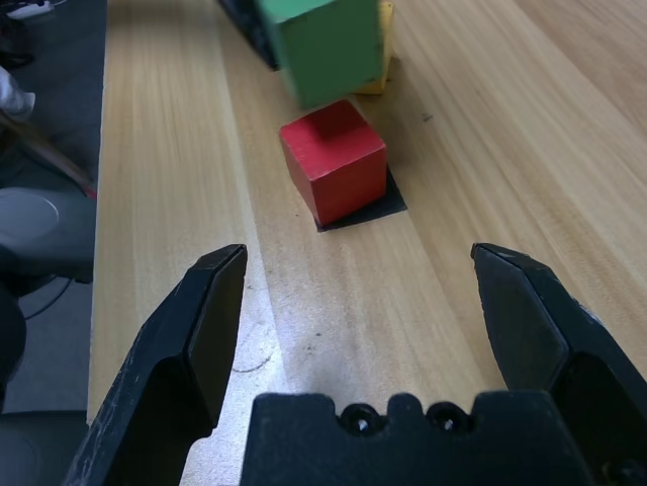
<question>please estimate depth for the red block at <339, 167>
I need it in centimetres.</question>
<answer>Maybe 17.9 centimetres.</answer>
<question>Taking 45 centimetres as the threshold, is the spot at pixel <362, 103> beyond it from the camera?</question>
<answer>No</answer>
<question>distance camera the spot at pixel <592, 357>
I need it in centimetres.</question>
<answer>Around 7.5 centimetres.</answer>
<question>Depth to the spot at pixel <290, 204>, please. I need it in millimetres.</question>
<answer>Its depth is about 219 millimetres.</answer>
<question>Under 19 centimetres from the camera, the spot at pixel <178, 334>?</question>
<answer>Yes</answer>
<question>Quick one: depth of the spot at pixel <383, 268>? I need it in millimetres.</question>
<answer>Roughly 193 millimetres.</answer>
